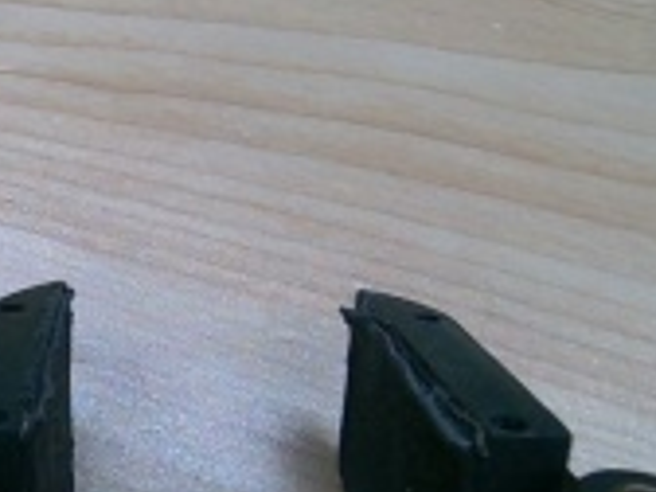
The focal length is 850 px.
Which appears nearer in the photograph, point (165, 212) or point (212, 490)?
point (212, 490)

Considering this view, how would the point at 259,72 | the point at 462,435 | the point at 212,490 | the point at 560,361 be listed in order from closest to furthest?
1. the point at 462,435
2. the point at 212,490
3. the point at 560,361
4. the point at 259,72

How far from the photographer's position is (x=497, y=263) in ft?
0.453

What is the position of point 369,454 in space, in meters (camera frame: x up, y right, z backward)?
(-0.022, 0.004, -0.089)

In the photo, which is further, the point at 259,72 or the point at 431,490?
the point at 259,72

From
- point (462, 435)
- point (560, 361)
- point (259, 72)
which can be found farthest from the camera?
point (259, 72)

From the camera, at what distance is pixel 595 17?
17.9 cm

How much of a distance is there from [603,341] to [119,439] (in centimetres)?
7.2

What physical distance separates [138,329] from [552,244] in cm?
6.6

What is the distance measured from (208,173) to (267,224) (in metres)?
0.013

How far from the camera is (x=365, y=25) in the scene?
16.5 cm

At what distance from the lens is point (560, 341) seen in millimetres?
132

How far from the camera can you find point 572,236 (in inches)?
5.70

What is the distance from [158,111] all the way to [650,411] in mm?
87

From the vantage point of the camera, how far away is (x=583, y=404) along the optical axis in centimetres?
12.6

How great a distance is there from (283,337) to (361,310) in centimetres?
2.9

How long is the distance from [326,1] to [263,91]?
2.8 cm

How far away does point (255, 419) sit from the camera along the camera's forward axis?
0.372 ft

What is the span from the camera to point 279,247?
13.1 cm

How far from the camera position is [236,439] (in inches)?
4.36

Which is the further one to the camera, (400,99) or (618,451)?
(400,99)

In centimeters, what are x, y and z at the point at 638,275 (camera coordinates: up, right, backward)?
(-0.5, 4.6, -14.2)

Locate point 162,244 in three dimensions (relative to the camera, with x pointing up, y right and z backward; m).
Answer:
(0.000, -0.025, -0.127)
